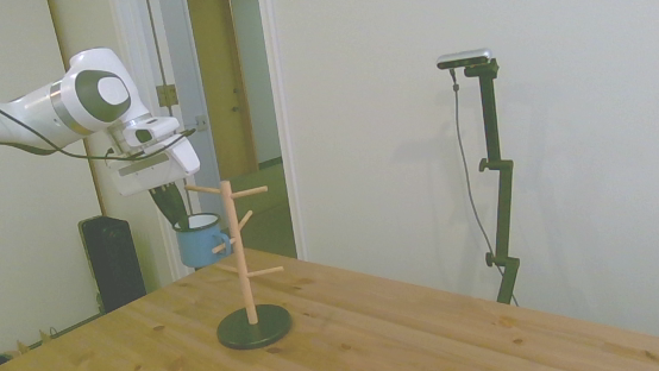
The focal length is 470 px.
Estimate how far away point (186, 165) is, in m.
0.806
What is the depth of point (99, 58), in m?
0.772
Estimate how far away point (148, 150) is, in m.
0.813
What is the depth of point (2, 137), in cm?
68.0
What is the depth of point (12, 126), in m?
0.698
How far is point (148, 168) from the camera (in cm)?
84.6
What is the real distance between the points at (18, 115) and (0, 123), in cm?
4.3
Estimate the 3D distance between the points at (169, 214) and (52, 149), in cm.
22.4
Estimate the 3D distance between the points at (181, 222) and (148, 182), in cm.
9.6
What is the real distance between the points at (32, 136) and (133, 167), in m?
0.176
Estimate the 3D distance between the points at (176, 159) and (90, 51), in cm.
22.1
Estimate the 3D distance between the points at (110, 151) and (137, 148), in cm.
9.8
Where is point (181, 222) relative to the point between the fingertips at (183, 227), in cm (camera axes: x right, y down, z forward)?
0.0, -1.0, -1.6
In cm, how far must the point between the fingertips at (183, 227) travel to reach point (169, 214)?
3.8
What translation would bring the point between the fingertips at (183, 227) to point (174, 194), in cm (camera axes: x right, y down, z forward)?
-0.9, -6.4, -3.0
